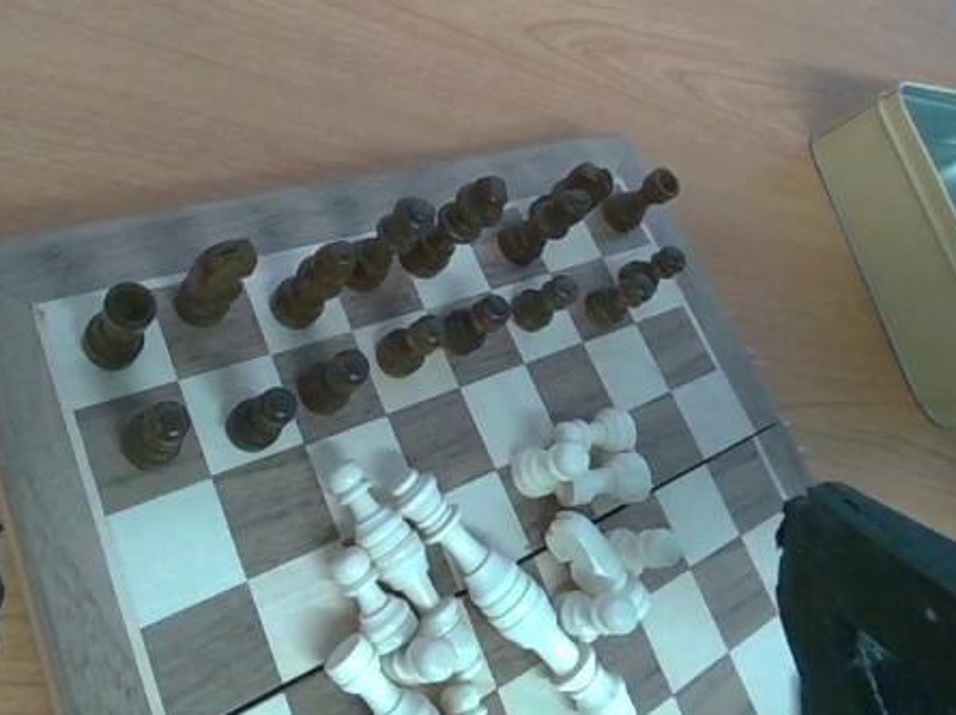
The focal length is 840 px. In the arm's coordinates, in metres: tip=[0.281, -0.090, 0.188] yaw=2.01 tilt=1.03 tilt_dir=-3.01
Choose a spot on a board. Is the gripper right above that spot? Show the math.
Board: at (192, 615)
Where the gripper would land: (126, 634)
Gap right in the image ≈ 0.016 m
Gap up in the image ≈ 0.006 m
Image right, in the arm's axes = (cos(yaw), sin(yaw)) = (cos(2.01), sin(2.01)) = (-0.425, 0.905)
Image up, in the arm's axes = (-sin(yaw), cos(yaw)) = (-0.905, -0.425)
Move = gap right × image right + gap up × image up = 0.016 × (-0.425, 0.905) + 0.006 × (-0.905, -0.425) = (-0.012, 0.012) m
New position = tip + move = (0.281, -0.090) + (-0.012, 0.012) = (0.269, -0.078) m
Length of the move = √((-0.012)² + 0.012²) = 0.017 m
Lined up (within 0.02 m)? 0.017 < 0.02, so yes
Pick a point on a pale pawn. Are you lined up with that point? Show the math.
Pale pawn: at (540, 467)
Where the gripper would land: (126, 634)
Gap right in the image ≈ 0.123 m
Gap up in the image ≈ 0.054 m
Image right, in the arm's axes = (cos(yaw), sin(yaw)) = (cos(2.01), sin(2.01)) = (-0.425, 0.905)
Image up, in the arm's axes = (-sin(yaw), cos(yaw)) = (-0.905, -0.425)
Move = gap right × image right + gap up × image up = 0.123 × (-0.425, 0.905) + 0.054 × (-0.905, -0.425) = (-0.101, 0.088) m
New position = tip + move = (0.281, -0.090) + (-0.101, 0.088) = (0.180, -0.002) m
Length of the move = √((-0.101)² + 0.088²) = 0.134 m
Lined up (within 0.02 m)? 0.134 ≥ 0.02, so no
